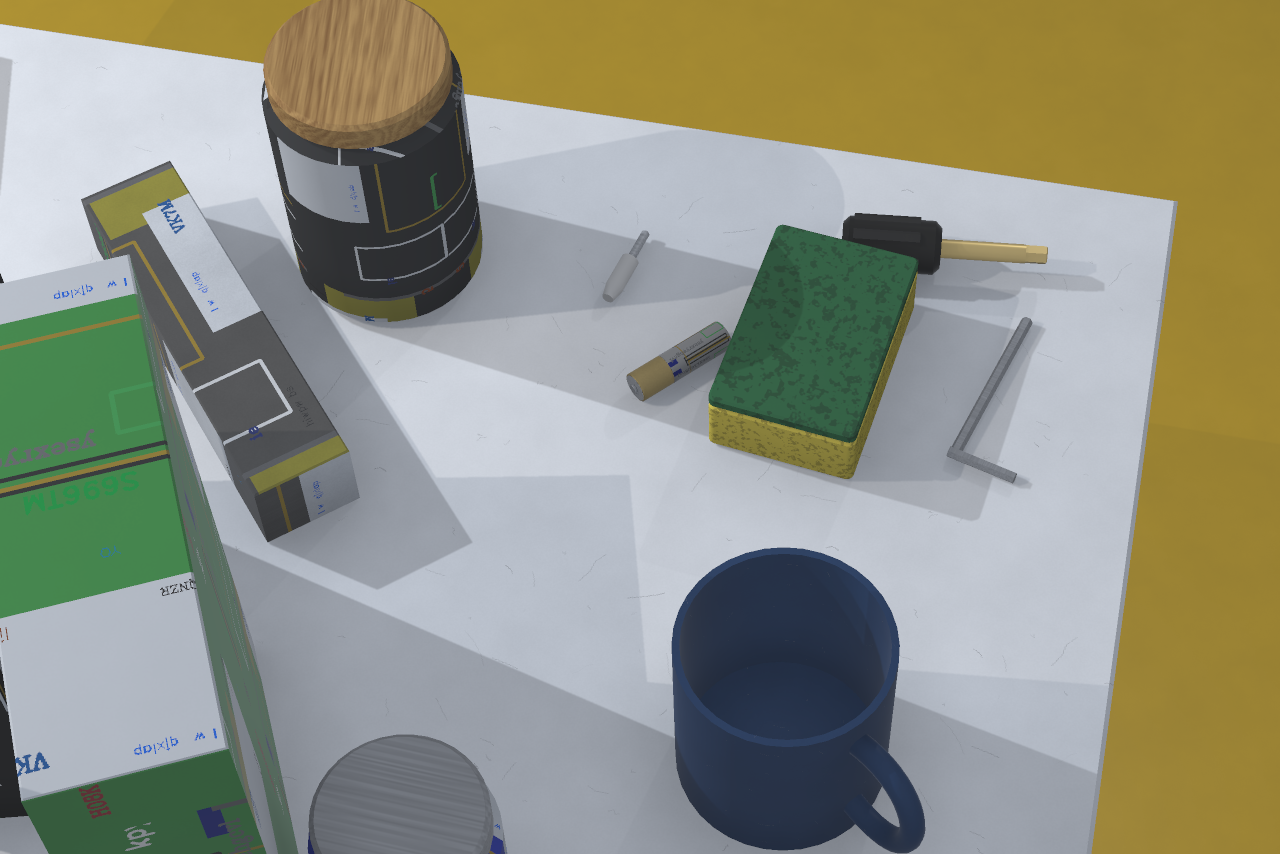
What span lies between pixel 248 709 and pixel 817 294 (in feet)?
1.15

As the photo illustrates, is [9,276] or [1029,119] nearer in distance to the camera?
[9,276]

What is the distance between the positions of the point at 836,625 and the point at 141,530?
0.33 metres

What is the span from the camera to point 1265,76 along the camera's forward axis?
7.114 ft

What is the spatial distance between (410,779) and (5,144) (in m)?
0.50

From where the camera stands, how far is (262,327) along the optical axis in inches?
43.78

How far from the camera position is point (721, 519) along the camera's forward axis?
3.589 feet

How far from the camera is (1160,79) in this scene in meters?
2.17

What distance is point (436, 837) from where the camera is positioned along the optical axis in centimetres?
86.3

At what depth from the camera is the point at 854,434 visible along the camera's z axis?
3.526 ft

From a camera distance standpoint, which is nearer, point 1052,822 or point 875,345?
point 1052,822

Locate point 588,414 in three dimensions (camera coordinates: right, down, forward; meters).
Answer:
(-0.023, -0.006, 1.127)

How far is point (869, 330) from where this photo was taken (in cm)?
110.5

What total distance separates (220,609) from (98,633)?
11.5 cm

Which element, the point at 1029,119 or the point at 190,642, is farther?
the point at 1029,119

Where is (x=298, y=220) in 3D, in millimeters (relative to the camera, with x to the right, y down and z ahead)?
(-153, -92, 1116)

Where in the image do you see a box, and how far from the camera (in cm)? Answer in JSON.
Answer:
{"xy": [225, 354], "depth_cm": 110.4}

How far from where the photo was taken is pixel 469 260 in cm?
115.4

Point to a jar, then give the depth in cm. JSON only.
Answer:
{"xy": [373, 157], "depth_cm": 106.0}
